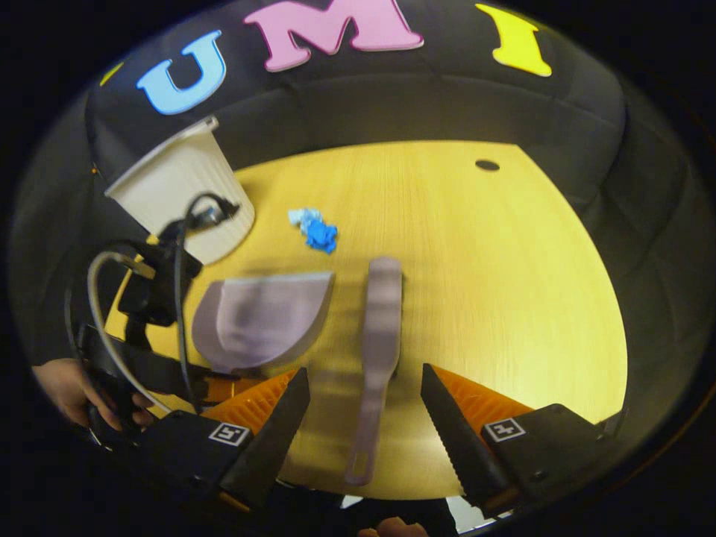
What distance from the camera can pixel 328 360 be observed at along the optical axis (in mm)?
255

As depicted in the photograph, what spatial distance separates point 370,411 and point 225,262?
1.147ft

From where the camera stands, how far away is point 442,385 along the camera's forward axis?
114 mm

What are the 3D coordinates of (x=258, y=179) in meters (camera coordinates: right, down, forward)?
(-0.253, -0.260, 0.533)

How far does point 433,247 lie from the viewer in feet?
1.067

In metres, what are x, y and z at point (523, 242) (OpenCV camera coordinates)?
(0.254, -0.047, 0.302)

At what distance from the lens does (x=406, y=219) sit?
0.362 meters

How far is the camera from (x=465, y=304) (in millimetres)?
270

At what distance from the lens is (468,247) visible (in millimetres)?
316

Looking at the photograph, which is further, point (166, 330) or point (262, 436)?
point (166, 330)

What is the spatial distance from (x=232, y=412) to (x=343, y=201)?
1.296 feet

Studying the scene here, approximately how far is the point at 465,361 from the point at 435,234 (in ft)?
0.674

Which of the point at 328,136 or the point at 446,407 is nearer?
the point at 446,407

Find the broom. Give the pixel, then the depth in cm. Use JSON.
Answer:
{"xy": [378, 336], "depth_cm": 21.1}

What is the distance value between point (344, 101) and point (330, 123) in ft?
0.242

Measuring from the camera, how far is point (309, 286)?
30.3 centimetres

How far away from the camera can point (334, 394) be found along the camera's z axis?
0.231 meters

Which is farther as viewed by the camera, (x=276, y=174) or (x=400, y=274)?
(x=276, y=174)
